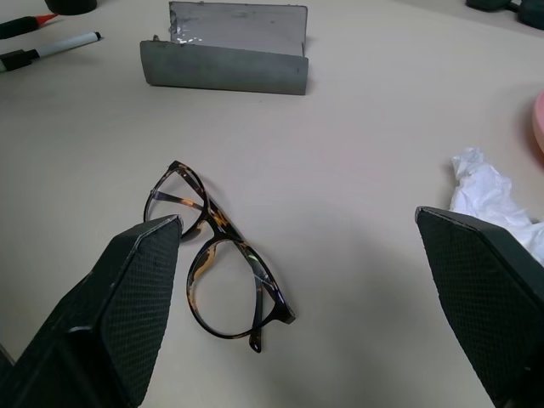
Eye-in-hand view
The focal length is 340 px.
more distant: point 461,286 or point 223,102:
point 223,102
Distance (point 217,341, point 460,252):
12.6cm
distance point 461,286 to point 447,305:
0.9cm
sensor-to-point 217,341 distance:
16.6cm
